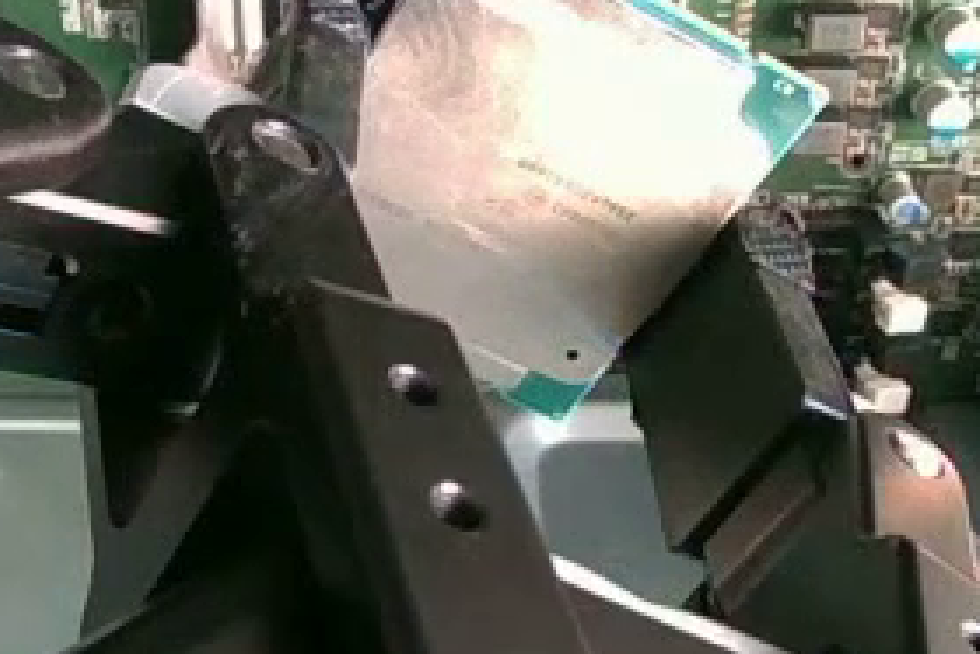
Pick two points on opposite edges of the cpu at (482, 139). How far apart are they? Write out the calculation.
True size ≈ 3.9 cm
Edges: (364, 73), (693, 258)
Size in pixels = √((693 - 364)² + (258 - 73)²) = 377 px
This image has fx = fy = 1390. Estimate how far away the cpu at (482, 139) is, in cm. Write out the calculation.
Distance = focal length · true size / size in pixels = 1390 · 3.9 / 377 = 14.4 cm
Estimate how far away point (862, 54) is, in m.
0.25
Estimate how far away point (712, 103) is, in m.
0.14
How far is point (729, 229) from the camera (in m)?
0.14
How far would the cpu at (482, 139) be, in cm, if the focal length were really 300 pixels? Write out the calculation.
Distance = focal length · true size / size in pixels = 300 · 3.9 / 377 = 3.1 cm
